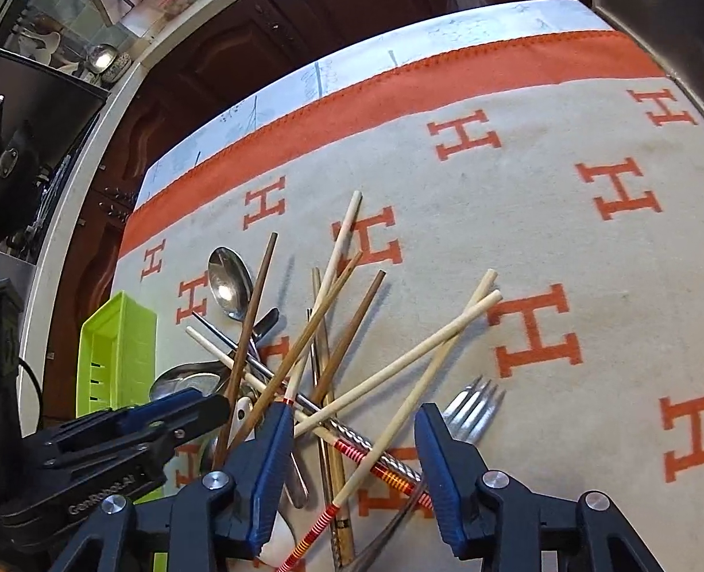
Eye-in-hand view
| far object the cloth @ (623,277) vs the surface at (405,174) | The surface at (405,174) |
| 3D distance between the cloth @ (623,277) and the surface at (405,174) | 6.2 in |
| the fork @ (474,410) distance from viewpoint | 6.5 in |
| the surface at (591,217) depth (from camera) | 6.7 in |
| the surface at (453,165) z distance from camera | 8.9 in |
